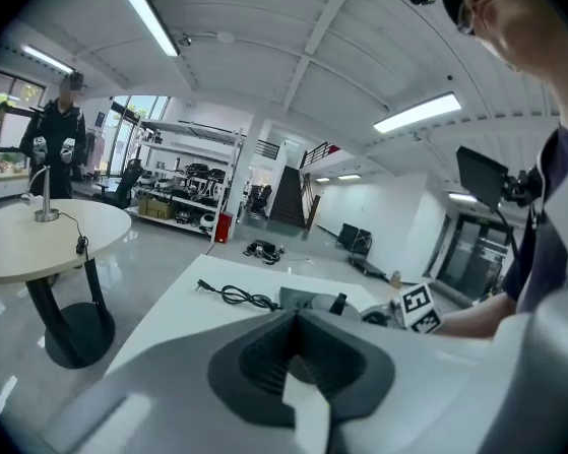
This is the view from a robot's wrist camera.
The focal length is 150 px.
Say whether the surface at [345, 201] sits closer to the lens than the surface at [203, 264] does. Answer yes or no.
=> No
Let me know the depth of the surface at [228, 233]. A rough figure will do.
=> 9 feet
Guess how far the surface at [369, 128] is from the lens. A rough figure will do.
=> 8 feet
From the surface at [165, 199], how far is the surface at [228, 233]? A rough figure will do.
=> 4 feet
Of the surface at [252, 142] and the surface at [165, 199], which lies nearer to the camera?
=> The surface at [165, 199]
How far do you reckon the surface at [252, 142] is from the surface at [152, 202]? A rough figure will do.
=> 7 feet
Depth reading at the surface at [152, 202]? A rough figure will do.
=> 7 feet
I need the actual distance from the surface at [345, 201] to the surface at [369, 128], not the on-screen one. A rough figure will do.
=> 10 feet
